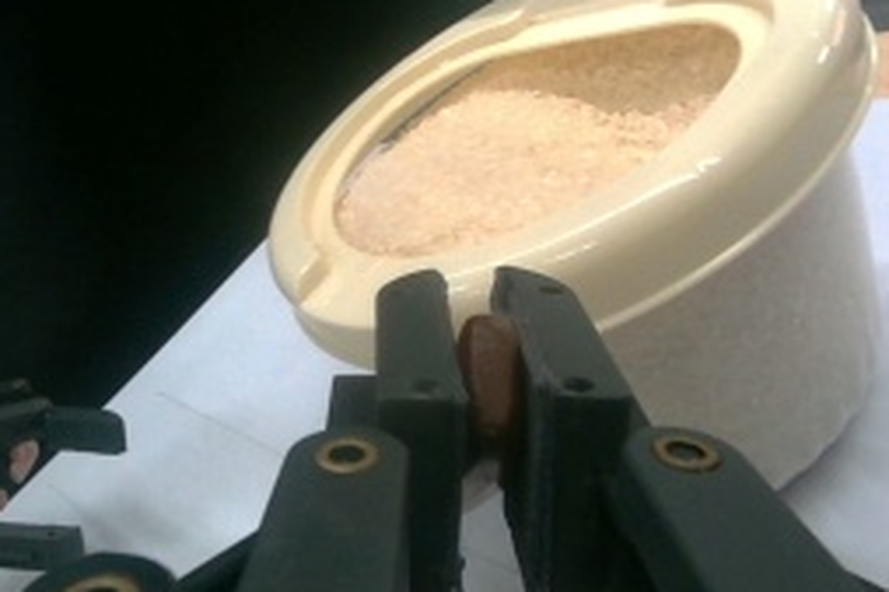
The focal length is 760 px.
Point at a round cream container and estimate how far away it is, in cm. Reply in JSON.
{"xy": [666, 57], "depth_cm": 26.4}
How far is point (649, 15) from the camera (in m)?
0.256
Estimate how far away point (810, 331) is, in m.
0.217
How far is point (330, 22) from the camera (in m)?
1.443
